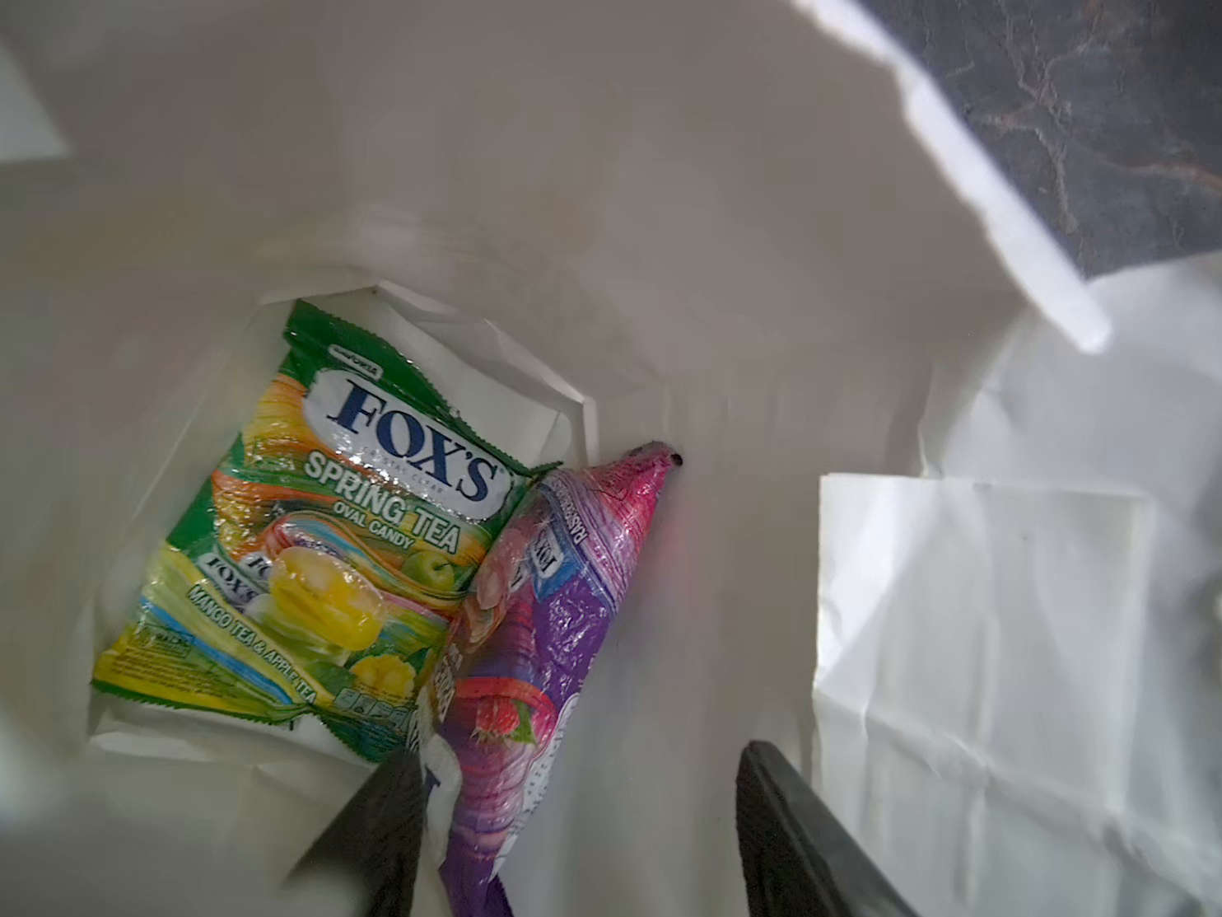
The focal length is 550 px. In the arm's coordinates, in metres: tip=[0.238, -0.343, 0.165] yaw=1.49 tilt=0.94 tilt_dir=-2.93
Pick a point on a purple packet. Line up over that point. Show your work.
Purple packet: at (527, 633)
Where the gripper would land: (718, 754)
Gap right in the picture ≈ -0.037 m
Gap up in the picture ≈ 0.033 m
Picture right, in the arm's axes = (cos(yaw), sin(yaw)) = (cos(1.49), sin(1.49)) = (0.081, 0.997)
Picture up, in the arm's axes = (-sin(yaw), cos(yaw)) = (-0.997, 0.081)
Move = gap right × picture right + gap up × picture up = -0.037 × (0.081, 0.997) + 0.033 × (-0.997, 0.081) = (-0.036, -0.034) m
Target = tip + move = (0.238, -0.343) + (-0.036, -0.034) = (0.202, -0.377) m
Length of the move = √((-0.036)² + (-0.034)²) = 0.050 m
Already lined up (within 0.02 m)? 0.050 ≥ 0.02, so no
